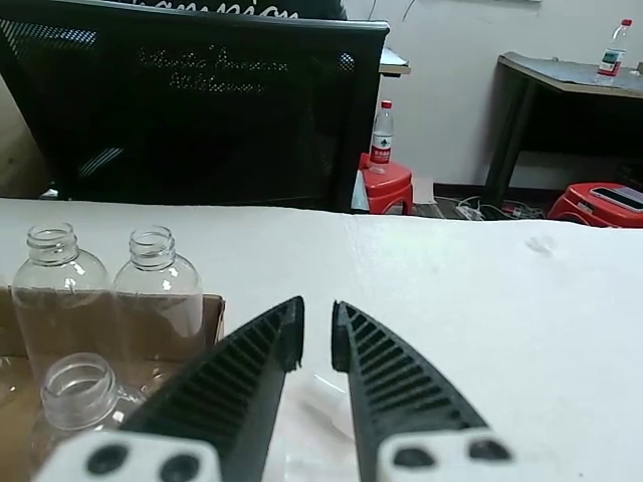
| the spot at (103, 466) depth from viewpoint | 7 centimetres |
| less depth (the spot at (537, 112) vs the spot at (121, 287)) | the spot at (121, 287) |
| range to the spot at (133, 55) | 52 centimetres |
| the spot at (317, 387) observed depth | 29 centimetres |
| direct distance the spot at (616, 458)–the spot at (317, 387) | 18 centimetres |
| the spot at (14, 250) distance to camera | 37 centimetres |
